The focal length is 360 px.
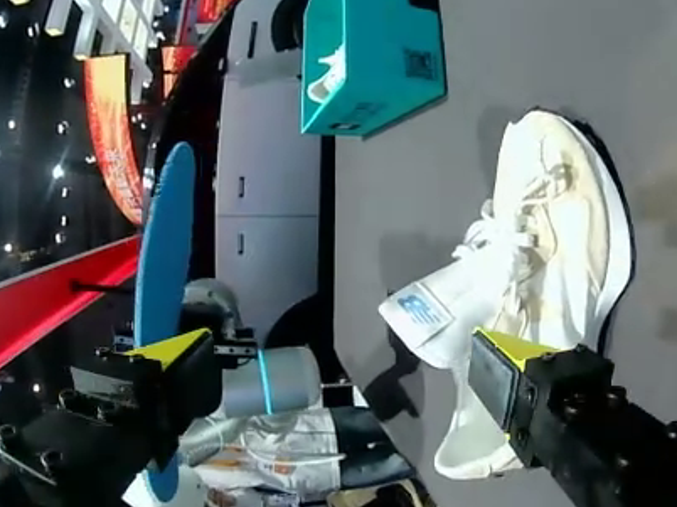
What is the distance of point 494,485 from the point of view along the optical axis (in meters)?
0.331

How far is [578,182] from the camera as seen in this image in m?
0.193

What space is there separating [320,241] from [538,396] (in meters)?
2.653

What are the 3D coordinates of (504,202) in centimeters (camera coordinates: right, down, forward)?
(11.5, -3.3, 22.8)

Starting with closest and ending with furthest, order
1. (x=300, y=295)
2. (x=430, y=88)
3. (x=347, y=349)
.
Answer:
(x=430, y=88) < (x=347, y=349) < (x=300, y=295)

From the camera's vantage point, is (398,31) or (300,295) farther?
(300,295)

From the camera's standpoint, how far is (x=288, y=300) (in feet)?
8.959

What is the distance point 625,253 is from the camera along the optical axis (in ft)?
0.612

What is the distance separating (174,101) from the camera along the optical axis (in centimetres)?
233.8

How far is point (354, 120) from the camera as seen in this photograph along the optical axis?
0.588 metres

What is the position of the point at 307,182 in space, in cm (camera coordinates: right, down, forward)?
(-23.4, -52.7, 262.8)

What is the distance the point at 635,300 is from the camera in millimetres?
186

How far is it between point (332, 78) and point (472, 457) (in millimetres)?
588

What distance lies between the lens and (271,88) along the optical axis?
247.4 cm

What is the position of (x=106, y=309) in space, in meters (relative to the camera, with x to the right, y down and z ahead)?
(-4.152, 1.134, 5.439)

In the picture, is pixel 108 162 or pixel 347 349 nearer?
pixel 347 349

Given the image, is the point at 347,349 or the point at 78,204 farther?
the point at 78,204

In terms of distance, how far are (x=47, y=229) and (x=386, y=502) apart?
5.785 metres

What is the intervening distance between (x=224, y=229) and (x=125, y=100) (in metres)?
4.318

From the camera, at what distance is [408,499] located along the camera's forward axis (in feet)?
5.212

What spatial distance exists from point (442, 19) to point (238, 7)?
2.726 m

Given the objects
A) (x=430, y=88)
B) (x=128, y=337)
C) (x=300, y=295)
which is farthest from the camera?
(x=300, y=295)

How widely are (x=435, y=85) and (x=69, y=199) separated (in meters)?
6.411
